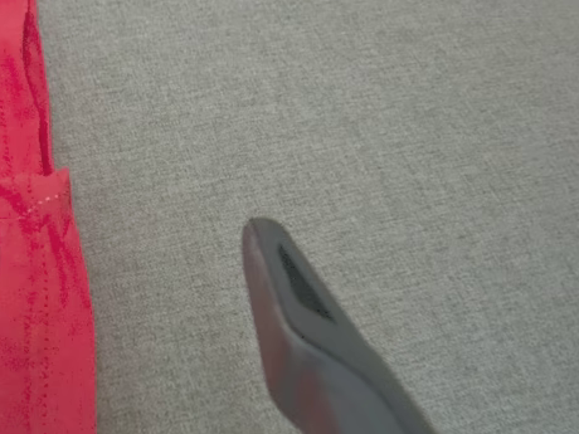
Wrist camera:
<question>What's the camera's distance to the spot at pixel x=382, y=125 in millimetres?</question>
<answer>Around 236 millimetres.</answer>
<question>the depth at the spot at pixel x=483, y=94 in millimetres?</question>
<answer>Around 256 millimetres.</answer>
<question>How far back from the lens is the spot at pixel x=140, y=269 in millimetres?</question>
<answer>Around 185 millimetres.</answer>
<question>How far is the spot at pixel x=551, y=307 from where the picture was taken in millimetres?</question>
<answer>Around 213 millimetres.</answer>
